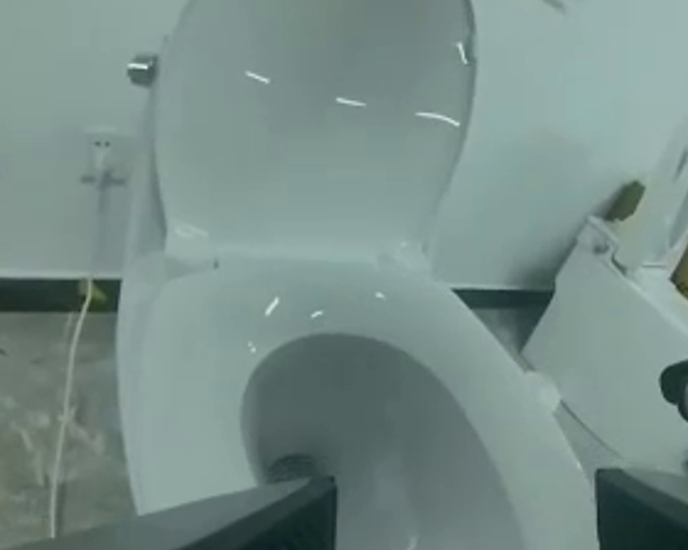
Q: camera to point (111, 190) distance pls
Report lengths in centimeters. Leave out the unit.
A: 65.4
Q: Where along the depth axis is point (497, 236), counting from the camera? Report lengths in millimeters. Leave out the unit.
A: 1022
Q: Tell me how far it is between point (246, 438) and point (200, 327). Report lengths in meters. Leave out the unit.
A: 0.094
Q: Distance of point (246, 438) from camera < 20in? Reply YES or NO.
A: YES.
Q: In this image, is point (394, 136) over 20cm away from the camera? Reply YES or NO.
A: YES.
